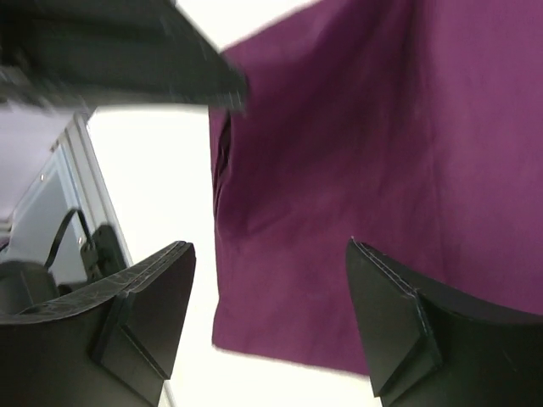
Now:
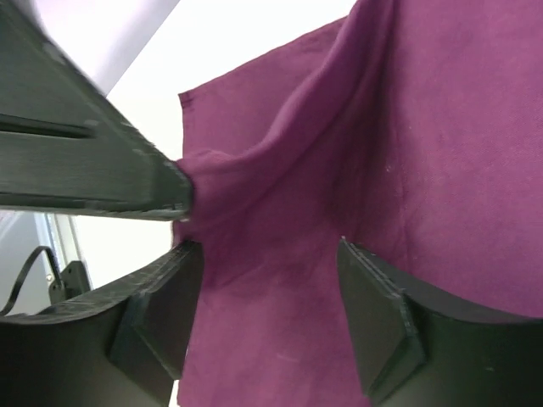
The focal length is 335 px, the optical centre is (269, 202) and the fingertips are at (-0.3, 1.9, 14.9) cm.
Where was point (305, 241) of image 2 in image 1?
[331, 189]
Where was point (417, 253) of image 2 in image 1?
[447, 188]
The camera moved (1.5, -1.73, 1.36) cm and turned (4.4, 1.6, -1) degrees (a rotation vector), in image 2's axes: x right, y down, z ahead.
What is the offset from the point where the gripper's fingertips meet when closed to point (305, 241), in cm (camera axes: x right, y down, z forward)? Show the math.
Same point in image 1: (331, 189)
Lens distortion: small
Corrected for the turn = (331, 189) rotated by (-4.4, -1.6, 1) degrees = (321, 216)
Shift in y = 216 - 241 = -25 px
Pixels from centre = 216 - 202 = 14 px
Depth = (focal length × move down - pixels from centre × move ahead) / shift = (335 × (-1.73) - 14 × 1.36) / (-25) = (-579.55 - 19.04) / (-25) = -598.59 / (-25) = 23.9 cm
Right of the camera = (x - centre x) × depth / focal length = (305 - 269) × 23.9 / 335 = 2.6 cm
Down from the camera = (y - centre y) × depth / focal length = (241 - 202) × 23.9 / 335 = 2.8 cm
From the fingertips = (right, down, depth) - fingertips = (2.6, 2.8, 23.9) - (-0.3, 1.9, 14.9) = (2.9, 0.9, 9.0) cm
Would the fingertips close on that exact spot? no
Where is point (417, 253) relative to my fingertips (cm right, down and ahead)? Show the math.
Same point in image 1: (447, 188)
Lens distortion: small
Corrected for the turn = (447, 188) rotated by (-4.4, -1.6, 1) degrees = (435, 217)
Shift in y = 217 - 253 = -36 px
Pixels from centre = 217 - 202 = 15 px
Depth = (focal length × move down - pixels from centre × move ahead) / shift = (335 × (-1.73) - 15 × 1.36) / (-36) = (-579.55 - 20.4) / (-36) = -599.95 / (-36) = 16.7 cm
Right of the camera = (x - centre x) × depth / focal length = (417 - 269) × 16.7 / 335 = 7.4 cm
Down from the camera = (y - centre y) × depth / focal length = (253 - 202) × 16.7 / 335 = 2.5 cm
From the fingertips = (right, down, depth) - fingertips = (7.4, 2.5, 16.7) - (-0.3, 1.9, 14.9) = (7.7, 0.6, 1.8) cm
Would the fingertips close on that exact spot? no
